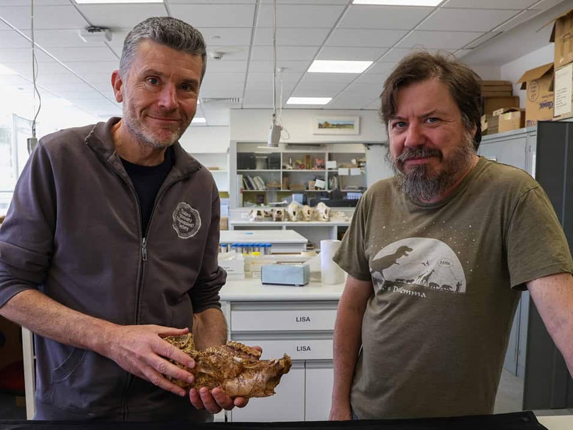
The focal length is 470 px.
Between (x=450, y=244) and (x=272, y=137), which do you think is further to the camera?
(x=272, y=137)

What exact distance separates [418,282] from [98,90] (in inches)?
294

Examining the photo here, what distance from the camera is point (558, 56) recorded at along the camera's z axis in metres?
3.53

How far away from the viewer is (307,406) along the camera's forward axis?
2507 millimetres

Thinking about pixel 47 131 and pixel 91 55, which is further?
pixel 47 131

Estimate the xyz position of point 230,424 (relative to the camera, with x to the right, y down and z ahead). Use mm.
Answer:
(-120, 450, 1010)

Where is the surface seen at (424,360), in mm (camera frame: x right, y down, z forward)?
(327, 346, 1112)

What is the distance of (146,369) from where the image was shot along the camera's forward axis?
3.18 ft

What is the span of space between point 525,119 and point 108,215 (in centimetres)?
410

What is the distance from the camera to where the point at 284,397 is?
2506mm

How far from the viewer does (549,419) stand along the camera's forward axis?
3.52 ft

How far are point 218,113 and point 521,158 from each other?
22.6ft

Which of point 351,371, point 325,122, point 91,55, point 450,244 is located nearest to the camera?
point 450,244

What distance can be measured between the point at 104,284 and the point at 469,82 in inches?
39.4

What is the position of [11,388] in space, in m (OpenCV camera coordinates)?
(-1.91, 1.21, 3.29)

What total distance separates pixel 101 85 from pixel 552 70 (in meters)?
5.98

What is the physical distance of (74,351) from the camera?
3.66ft

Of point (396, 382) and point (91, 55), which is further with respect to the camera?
point (91, 55)

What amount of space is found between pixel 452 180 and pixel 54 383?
3.53 ft

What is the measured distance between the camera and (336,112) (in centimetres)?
933

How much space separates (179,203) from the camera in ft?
4.10

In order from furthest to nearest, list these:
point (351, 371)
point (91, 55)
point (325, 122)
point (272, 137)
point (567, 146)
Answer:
point (325, 122) > point (91, 55) > point (272, 137) > point (567, 146) > point (351, 371)

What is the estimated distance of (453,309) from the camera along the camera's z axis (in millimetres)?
1074
